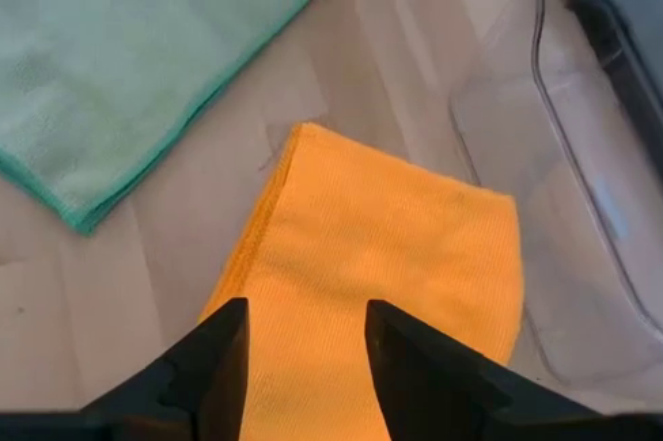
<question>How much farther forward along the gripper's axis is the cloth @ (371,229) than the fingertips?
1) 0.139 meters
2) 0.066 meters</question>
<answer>1</answer>
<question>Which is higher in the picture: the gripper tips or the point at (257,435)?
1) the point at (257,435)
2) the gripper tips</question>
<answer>2</answer>
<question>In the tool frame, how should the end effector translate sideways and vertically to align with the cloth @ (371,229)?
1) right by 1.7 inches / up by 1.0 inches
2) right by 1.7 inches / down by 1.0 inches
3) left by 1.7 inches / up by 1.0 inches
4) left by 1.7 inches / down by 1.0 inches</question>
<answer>2</answer>
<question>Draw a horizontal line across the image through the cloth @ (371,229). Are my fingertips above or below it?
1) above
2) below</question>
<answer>2</answer>
